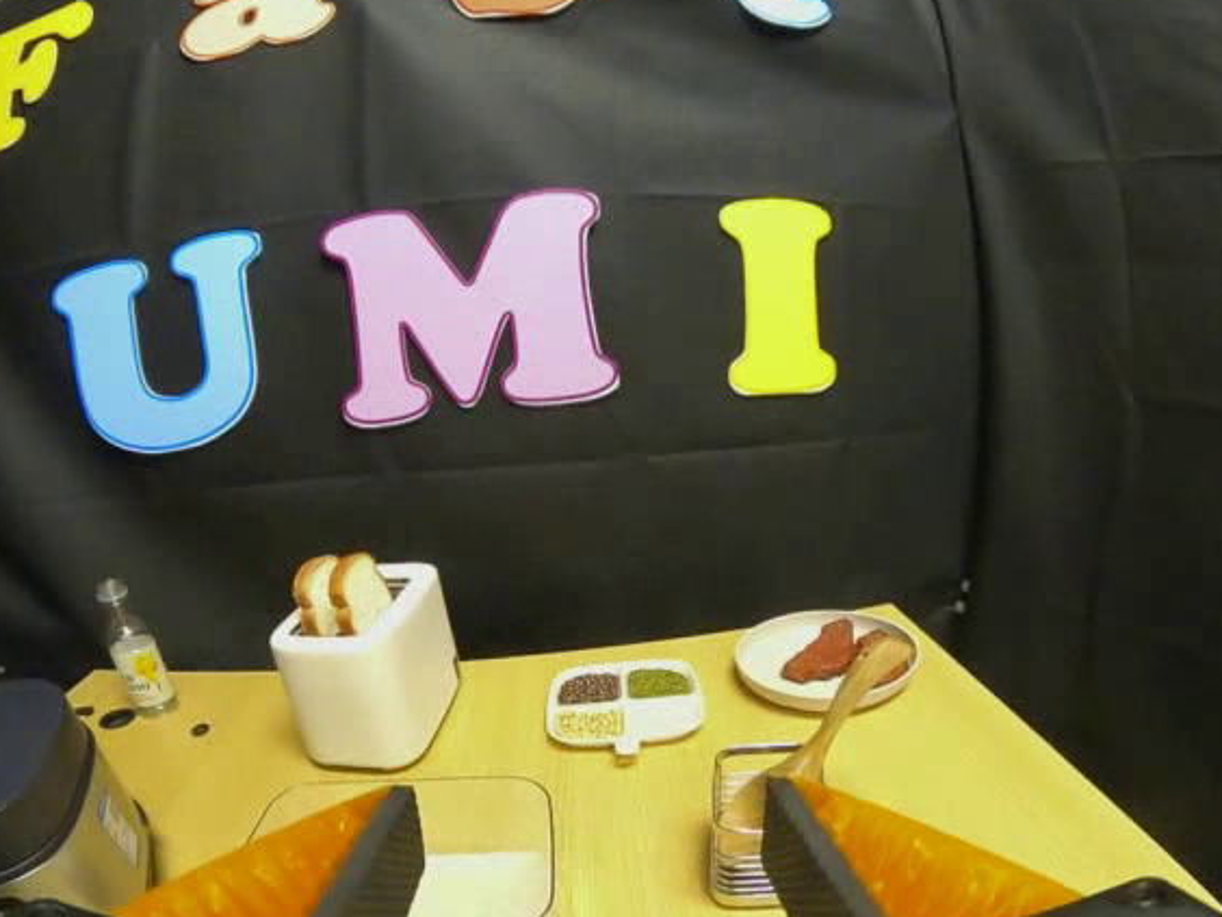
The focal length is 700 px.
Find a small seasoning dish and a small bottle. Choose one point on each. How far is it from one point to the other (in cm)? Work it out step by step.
Small seasoning dish: at (622, 705), depth ≈ 68.5 cm
Small bottle: at (131, 640), depth ≈ 66.5 cm
Gap in the image plane ≈ 56.4 cm
Depth gap = 68.5 - 66.5 = 2.0 cm
Straight-line distance = √(gap in the image plane² + depth gap²) = √(56.4² + 2.0²) = 56.4 cm
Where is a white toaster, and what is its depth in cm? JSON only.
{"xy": [371, 683], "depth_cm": 58.5}
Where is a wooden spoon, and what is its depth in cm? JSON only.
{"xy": [882, 651], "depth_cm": 42.0}
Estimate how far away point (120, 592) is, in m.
0.66
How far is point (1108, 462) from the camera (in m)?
0.80
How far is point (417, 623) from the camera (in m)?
0.66
